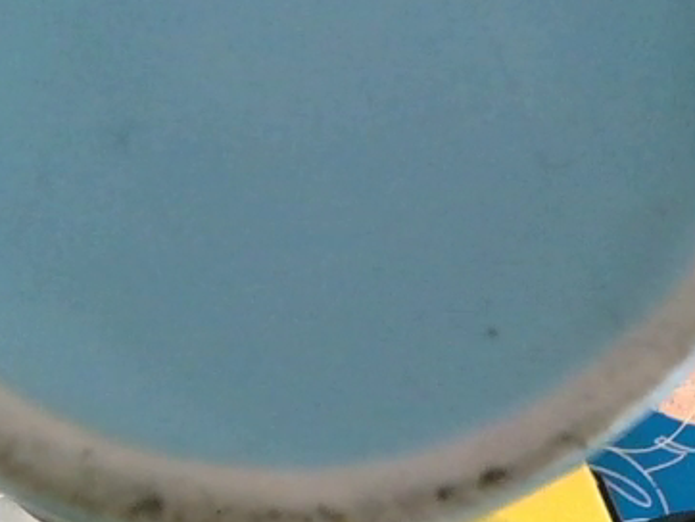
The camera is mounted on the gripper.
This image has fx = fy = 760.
What is the depth value of the spot at (31, 50)?
a: 4.7 cm
b: 3.2 cm
c: 7.0 cm
a
What is the depth value of the spot at (45, 41)?
a: 8.6 cm
b: 4.7 cm
b
What is the depth value of the spot at (494, 490)?
a: 6.5 cm
b: 4.6 cm
b
What is the depth value of the spot at (271, 296)?
a: 4.7 cm
b: 6.8 cm
a
What is the depth value of the spot at (344, 453)?
a: 8.6 cm
b: 4.6 cm
b
What is the depth value of the spot at (143, 267)?
a: 14.7 cm
b: 26.4 cm
c: 8.2 cm
d: 4.6 cm
d
